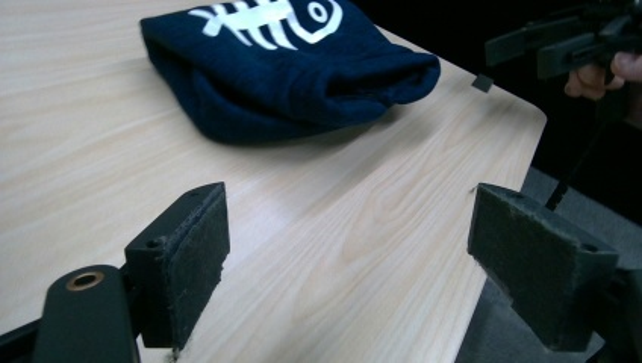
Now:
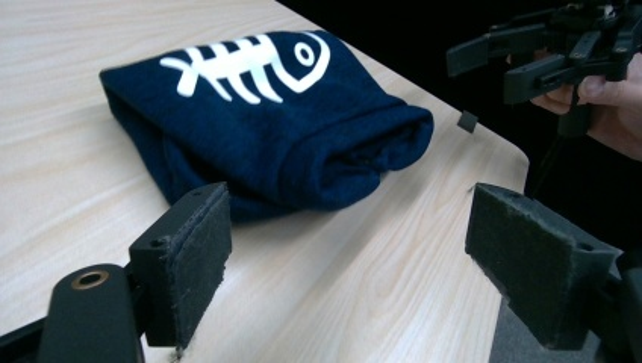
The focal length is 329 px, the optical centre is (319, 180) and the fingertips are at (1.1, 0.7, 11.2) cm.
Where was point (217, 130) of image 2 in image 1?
[237, 60]
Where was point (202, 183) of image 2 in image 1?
[222, 103]
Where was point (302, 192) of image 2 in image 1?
[308, 101]
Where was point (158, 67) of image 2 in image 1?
[187, 16]
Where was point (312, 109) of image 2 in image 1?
[324, 54]
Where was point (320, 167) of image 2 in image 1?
[325, 79]
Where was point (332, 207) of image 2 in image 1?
[337, 119]
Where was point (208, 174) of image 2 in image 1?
[229, 95]
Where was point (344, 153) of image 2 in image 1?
[350, 82]
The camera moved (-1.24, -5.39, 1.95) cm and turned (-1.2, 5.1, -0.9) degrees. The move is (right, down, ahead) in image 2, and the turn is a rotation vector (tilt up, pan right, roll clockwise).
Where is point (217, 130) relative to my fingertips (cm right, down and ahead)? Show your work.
Same point in image 1: (237, 60)
Lens distortion: small
With the camera's turn undone = (237, 60) rotated by (1.2, -5.1, 0.9) degrees = (206, 47)
Disparity in y = 47 - 130 = -83 px
Pixels from centre = 47 - 180 = -133 px
Depth = (focal length · move down - pixels from centre · move ahead) / disparity = (329 · (-5.39) - (-133) · 1.95) / (-83) = (-1773.31 - (-259.35)) / (-83) = -1513.96 / (-83) = 18.2 cm
Right of the camera = (x - centre x) · depth / focal length = (217 - 319) · 18.2 / 329 = -5.6 cm
Down from the camera = (y - centre y) · depth / focal length = (130 - 180) · 18.2 / 329 = -2.8 cm
From the fingertips = (right, down, depth) - fingertips = (-5.6, -2.8, 18.2) - (1.1, 0.7, 11.2) = (-6.7, -3.5, 7.0) cm
Between the fingers? no
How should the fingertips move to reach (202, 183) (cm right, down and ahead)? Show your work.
Same point in image 1: (222, 103)
Lens distortion: small
With the camera's turn undone = (222, 103) rotated by (1.2, -5.1, 0.9) degrees = (190, 91)
Disparity in y = 91 - 183 = -92 px
Pixels from centre = 91 - 180 = -89 px
Depth = (focal length · move down - pixels from centre · move ahead) / disparity = (329 · (-5.39) - (-89) · 1.95) / (-92) = (-1773.31 - (-173.55)) / (-92) = -1599.76 / (-92) = 17.4 cm
Right of the camera = (x - centre x) · depth / focal length = (202 - 319) · 17.4 / 329 = -6.2 cm
Down from the camera = (y - centre y) · depth / focal length = (183 - 180) · 17.4 / 329 = 0.2 cm
From the fingertips = (right, down, depth) - fingertips = (-6.2, 0.2, 17.4) - (1.1, 0.7, 11.2) = (-7.3, -0.5, 6.2) cm
Between the fingers? no
